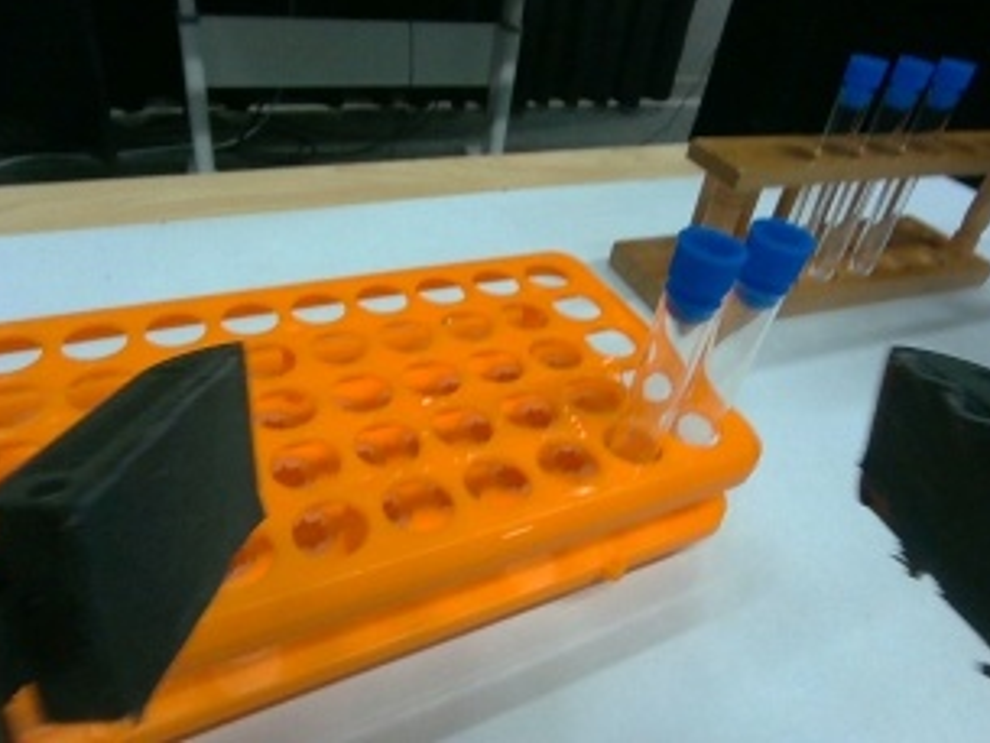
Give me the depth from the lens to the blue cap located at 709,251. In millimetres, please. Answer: I'd estimate 163 millimetres.
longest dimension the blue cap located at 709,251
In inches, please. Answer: Probably 0.9 inches.
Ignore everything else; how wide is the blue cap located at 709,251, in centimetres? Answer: Somewhere near 1.3 centimetres.
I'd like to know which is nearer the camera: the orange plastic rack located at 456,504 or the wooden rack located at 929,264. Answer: The orange plastic rack, it seems.
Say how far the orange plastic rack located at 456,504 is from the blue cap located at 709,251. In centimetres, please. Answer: Straight line: 8.7 centimetres.
